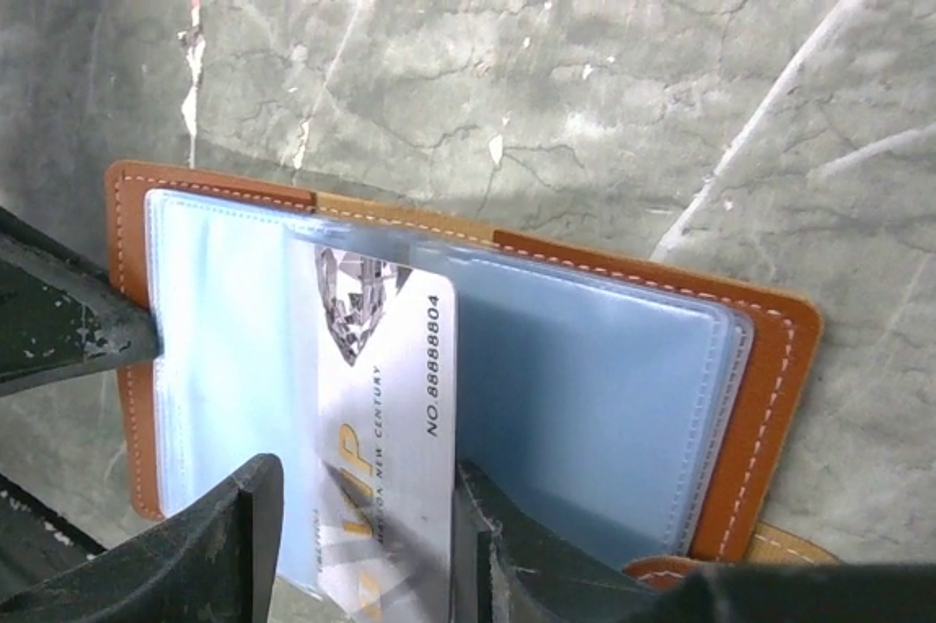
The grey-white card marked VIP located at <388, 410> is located 0.018 m from the end effector's fingertips.
